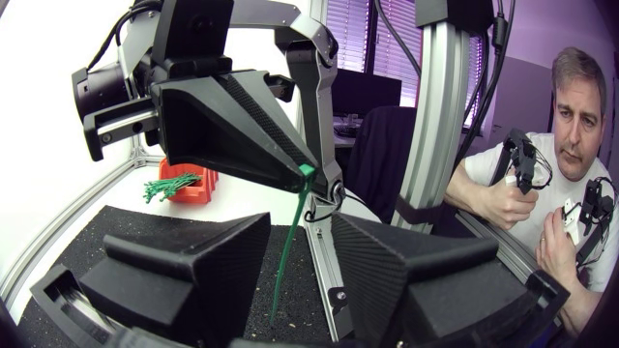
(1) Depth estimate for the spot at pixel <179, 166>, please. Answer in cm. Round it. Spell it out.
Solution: sixty-five centimetres
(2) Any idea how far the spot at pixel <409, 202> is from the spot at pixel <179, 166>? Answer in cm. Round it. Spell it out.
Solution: sixty-nine centimetres
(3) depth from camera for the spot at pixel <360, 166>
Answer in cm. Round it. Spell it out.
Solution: one hundred six centimetres
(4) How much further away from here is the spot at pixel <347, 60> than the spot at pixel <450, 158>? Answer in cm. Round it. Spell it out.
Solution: two hundred twenty-five centimetres
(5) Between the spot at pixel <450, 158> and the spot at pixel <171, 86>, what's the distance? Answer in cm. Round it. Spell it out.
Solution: nineteen centimetres
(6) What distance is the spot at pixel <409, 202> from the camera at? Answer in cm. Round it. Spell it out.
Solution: seventeen centimetres
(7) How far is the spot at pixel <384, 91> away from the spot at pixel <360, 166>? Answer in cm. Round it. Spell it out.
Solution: one hundred five centimetres
